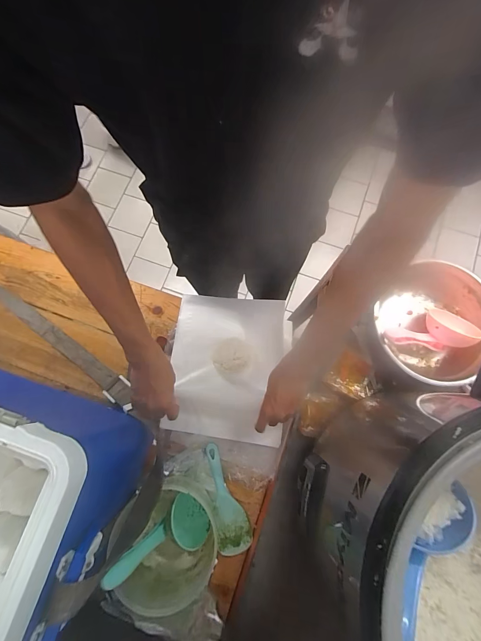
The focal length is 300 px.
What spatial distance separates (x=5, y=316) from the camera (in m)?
0.668

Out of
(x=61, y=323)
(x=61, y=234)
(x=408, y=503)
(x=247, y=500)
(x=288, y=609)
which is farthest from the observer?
(x=61, y=323)

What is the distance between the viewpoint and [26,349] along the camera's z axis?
655 mm

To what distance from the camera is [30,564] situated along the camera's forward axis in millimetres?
266

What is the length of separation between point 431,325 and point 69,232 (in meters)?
0.622

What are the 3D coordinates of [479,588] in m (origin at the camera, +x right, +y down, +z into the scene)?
(0.306, 0.342, 0.380)

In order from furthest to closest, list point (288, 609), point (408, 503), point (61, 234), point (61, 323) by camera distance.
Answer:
point (61, 323) > point (288, 609) > point (61, 234) > point (408, 503)

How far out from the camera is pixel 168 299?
0.678 meters

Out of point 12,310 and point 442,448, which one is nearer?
point 442,448

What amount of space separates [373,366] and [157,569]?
545mm

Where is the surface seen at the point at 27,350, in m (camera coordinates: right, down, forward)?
(-0.468, 0.065, 0.655)

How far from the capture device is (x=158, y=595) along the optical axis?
481 mm

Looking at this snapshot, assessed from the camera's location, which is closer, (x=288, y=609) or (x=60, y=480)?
(x=60, y=480)

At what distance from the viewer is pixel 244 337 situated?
0.634 metres

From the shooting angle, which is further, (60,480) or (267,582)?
(267,582)

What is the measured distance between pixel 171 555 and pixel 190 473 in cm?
14.4

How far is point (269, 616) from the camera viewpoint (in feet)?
1.596

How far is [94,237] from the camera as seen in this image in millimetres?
399

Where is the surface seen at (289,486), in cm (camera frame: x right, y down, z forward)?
(9.0, 30.6, 55.0)

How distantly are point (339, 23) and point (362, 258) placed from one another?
262 millimetres

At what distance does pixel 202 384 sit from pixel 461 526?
452 mm

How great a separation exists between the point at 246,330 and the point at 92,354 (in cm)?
34.0

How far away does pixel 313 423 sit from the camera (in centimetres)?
55.7
